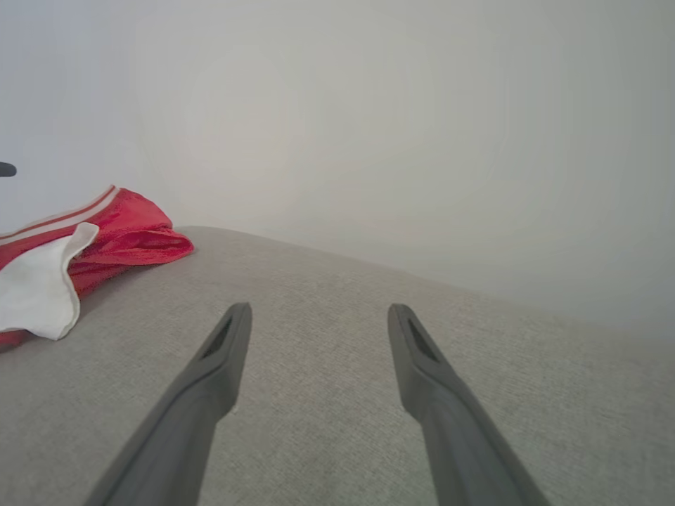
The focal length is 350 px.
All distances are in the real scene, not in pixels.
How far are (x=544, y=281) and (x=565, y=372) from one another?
0.22m

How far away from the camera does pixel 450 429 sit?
0.225ft

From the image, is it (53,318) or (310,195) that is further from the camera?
(310,195)

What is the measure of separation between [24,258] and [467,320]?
0.40 meters

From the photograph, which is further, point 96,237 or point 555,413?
point 96,237

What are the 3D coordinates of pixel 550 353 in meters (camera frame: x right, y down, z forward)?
(0.142, 0.068, 0.242)

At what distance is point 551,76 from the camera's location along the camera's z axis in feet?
1.08

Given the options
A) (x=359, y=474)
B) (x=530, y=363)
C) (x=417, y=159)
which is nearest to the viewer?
(x=359, y=474)

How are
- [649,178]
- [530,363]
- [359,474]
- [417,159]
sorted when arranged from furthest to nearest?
[417,159], [649,178], [530,363], [359,474]

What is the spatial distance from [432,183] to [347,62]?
18.4cm

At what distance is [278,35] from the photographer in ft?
1.52

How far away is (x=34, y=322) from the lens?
290mm

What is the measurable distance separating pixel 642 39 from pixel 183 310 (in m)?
0.44

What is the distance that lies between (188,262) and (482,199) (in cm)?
35.0

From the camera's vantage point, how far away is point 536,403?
204 mm

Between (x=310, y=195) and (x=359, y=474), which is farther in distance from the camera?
(x=310, y=195)

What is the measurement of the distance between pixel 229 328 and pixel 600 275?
420 millimetres

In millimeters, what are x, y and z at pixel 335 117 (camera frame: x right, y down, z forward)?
(-3, -185, 477)

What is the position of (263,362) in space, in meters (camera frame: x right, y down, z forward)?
(-0.052, 0.077, 0.241)

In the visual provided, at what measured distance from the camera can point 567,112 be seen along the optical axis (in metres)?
0.33

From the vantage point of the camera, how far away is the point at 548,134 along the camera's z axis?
351mm

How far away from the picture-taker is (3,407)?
0.752 feet

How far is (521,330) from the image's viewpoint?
264 mm
